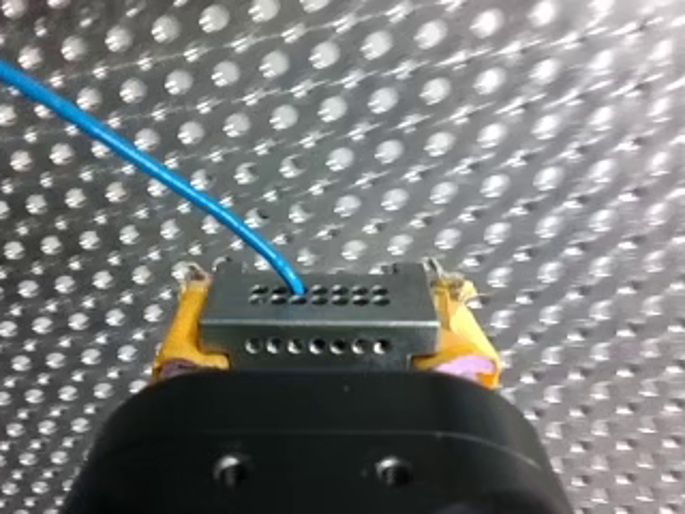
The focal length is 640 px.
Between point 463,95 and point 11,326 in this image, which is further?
point 11,326

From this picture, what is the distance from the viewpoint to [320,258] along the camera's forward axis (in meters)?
0.282

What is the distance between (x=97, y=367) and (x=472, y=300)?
189mm

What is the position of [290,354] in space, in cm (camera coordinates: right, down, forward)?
(-1.0, 1.8, 11.9)

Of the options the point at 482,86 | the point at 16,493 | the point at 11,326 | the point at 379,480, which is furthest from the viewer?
the point at 16,493

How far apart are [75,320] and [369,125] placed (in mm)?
176

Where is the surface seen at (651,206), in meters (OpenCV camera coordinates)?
(0.120, -0.020, 0.257)

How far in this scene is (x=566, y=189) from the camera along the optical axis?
258mm

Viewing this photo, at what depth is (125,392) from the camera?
1.070 feet

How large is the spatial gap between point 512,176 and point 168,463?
213mm

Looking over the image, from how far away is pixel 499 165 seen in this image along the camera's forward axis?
25.7 cm

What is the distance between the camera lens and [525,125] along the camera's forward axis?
0.819 feet

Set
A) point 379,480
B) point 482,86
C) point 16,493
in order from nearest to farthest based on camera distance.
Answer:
point 379,480, point 482,86, point 16,493

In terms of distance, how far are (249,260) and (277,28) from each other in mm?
99

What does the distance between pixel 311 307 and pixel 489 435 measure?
5.0 centimetres

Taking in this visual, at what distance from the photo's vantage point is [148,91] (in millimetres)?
262

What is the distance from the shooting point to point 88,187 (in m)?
0.282

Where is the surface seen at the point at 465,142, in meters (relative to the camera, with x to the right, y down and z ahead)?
(0.048, -0.045, 0.255)

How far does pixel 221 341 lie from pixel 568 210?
18.5 centimetres

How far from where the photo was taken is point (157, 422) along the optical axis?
77 mm

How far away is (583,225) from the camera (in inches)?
10.35

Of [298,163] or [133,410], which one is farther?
[298,163]

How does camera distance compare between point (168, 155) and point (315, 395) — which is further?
point (168, 155)
